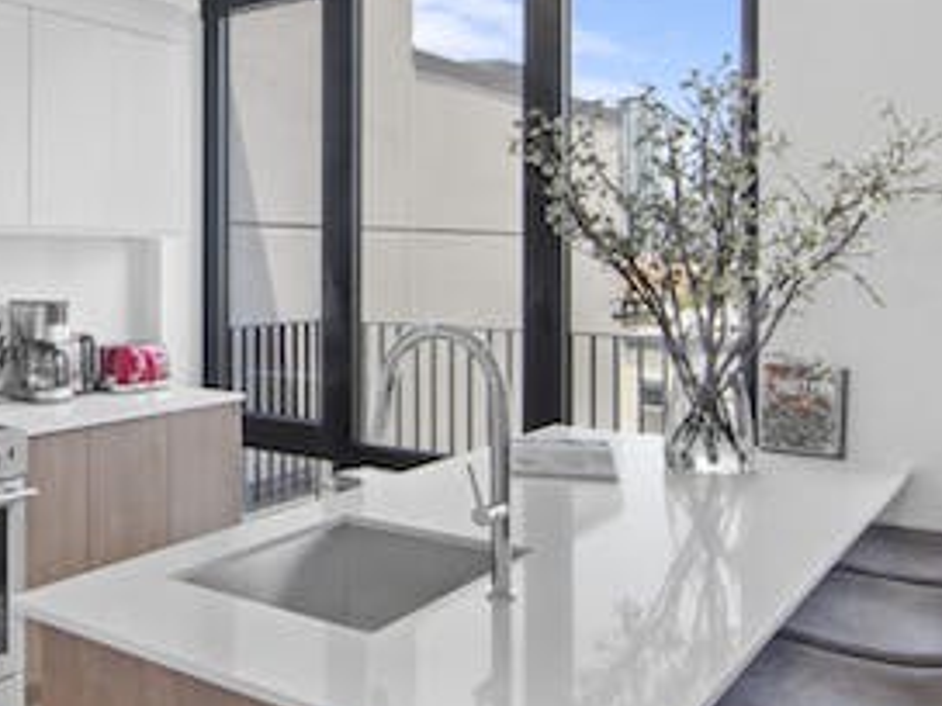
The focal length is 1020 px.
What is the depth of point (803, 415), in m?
2.64
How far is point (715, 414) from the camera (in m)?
2.40
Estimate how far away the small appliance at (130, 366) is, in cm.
382.4
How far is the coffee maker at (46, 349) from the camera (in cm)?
359.0
